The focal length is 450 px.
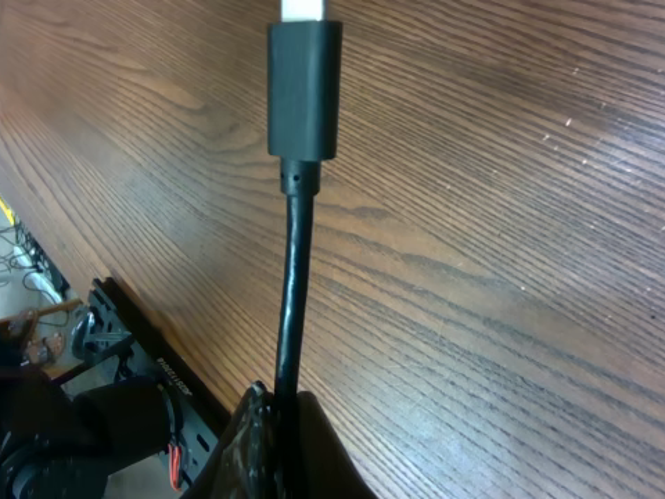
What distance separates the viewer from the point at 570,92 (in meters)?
0.22

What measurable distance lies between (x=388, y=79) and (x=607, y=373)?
188 millimetres

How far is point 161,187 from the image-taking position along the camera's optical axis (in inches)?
15.38

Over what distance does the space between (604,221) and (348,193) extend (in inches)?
5.32

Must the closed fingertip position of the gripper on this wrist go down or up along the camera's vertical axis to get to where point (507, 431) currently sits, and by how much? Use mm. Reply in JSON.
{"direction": "down", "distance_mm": 59}

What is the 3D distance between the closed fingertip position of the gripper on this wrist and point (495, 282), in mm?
172

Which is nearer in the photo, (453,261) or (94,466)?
(453,261)

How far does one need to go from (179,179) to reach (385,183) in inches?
7.70

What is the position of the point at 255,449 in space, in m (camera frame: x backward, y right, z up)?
(-0.066, -0.012, -0.030)

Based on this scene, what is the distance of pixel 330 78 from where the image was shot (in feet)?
0.25

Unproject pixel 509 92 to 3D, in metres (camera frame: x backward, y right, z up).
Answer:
(-0.231, 0.087, 0.078)

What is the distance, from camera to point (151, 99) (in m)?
0.39

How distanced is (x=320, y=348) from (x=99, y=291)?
0.835ft

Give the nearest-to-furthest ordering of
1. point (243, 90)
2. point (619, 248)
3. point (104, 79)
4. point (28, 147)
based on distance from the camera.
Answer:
point (619, 248), point (243, 90), point (104, 79), point (28, 147)

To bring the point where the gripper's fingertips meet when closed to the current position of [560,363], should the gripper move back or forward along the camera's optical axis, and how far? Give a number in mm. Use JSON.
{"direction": "forward", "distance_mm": 130}

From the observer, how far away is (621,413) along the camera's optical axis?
0.694 feet

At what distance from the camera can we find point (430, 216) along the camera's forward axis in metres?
0.26

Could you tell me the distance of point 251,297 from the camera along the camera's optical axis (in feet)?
1.10

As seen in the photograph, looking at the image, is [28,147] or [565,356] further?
[28,147]

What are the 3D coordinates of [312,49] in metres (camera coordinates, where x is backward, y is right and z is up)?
(-0.072, -0.003, 0.032)

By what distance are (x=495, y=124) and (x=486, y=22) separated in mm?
52

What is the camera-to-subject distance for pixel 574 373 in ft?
0.72

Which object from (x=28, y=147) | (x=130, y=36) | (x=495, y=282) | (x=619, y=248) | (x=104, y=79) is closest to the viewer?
(x=619, y=248)

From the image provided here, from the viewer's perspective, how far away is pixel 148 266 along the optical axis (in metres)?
0.41

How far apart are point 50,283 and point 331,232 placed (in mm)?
2541

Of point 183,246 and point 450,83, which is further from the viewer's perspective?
point 183,246

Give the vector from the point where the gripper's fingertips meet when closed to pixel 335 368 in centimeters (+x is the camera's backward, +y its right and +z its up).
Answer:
(-20.1, 1.1, -4.3)
